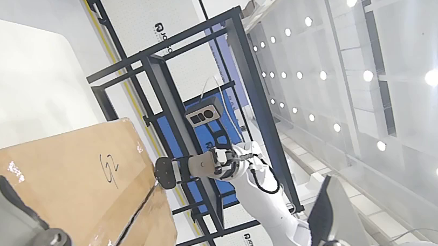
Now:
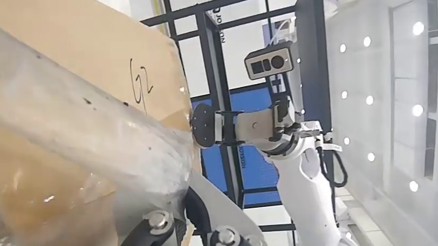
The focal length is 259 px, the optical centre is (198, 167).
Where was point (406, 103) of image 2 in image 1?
[356, 71]
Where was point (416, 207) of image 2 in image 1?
[388, 165]
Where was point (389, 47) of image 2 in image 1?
[329, 23]
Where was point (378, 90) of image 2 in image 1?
[329, 64]
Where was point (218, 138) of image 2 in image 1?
[178, 179]
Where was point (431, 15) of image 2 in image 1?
out of view
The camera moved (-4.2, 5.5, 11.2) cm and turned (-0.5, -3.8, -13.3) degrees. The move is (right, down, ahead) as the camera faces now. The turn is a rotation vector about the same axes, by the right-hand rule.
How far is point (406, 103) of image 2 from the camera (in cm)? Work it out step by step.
Match in image 1: (356, 71)
Lens distortion: too large to triangulate
Depth ≈ 429.9 cm
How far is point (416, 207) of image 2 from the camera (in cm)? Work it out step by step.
Match in image 1: (388, 165)
Lens distortion: too large to triangulate
Depth ≈ 446.6 cm
